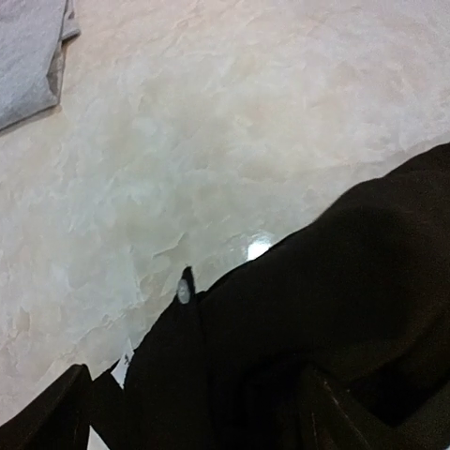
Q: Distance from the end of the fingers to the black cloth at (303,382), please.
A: About 1.4 in
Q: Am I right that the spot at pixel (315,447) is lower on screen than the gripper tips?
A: Yes
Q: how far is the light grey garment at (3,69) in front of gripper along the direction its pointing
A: About 10.7 in
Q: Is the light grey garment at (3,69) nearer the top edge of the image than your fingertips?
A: Yes
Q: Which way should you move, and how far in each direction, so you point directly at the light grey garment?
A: Left 8.5 in / up 4.7 in
